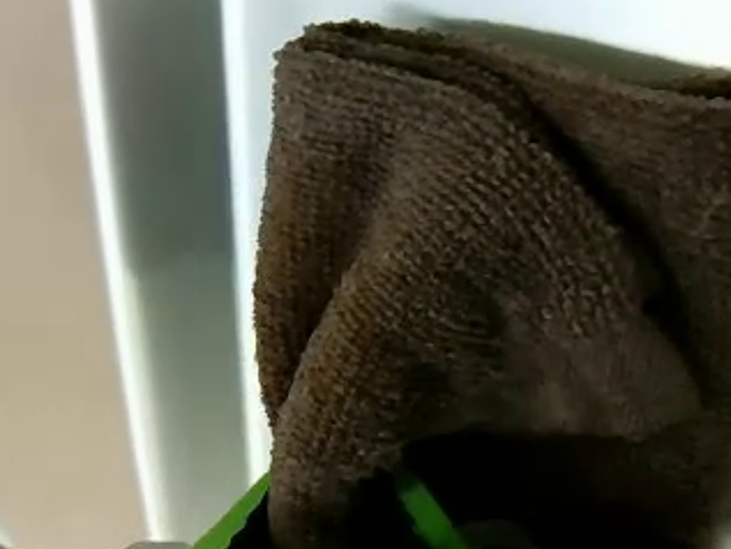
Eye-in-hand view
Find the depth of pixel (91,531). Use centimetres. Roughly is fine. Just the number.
37
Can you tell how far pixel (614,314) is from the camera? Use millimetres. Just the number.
100
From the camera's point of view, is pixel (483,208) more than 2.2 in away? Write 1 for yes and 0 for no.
1
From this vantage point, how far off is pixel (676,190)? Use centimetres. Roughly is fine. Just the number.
10
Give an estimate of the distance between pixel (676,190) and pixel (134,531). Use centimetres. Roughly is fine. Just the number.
29
